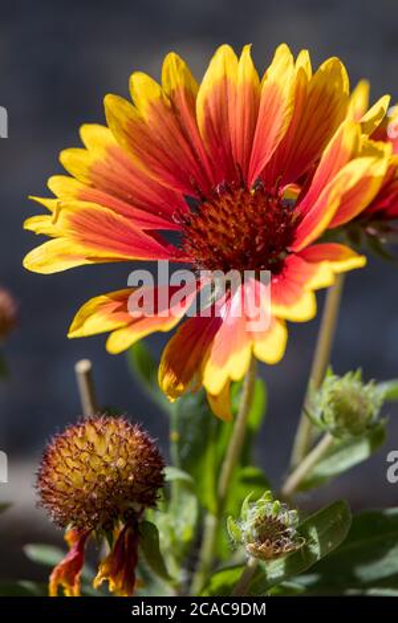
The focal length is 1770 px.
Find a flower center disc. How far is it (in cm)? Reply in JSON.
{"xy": [239, 231], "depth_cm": 38.6}
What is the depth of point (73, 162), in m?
0.382
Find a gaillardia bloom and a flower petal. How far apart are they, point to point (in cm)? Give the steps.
Gaillardia bloom: at (216, 202), depth ≈ 39.6 cm
Flower petal: at (94, 240), depth ≈ 36.3 cm
Gap across the image ≈ 2.7 cm
Depth gap = 39.6 - 36.3 = 3.3 cm
Straight-line distance = sqrt(gap across the image^2 + depth gap^2) = sqrt(2.7^2 + 3.3^2) = 4.3 cm
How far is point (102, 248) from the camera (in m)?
0.361
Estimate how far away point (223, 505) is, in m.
0.425
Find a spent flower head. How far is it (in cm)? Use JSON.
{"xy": [100, 496], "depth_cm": 35.6}
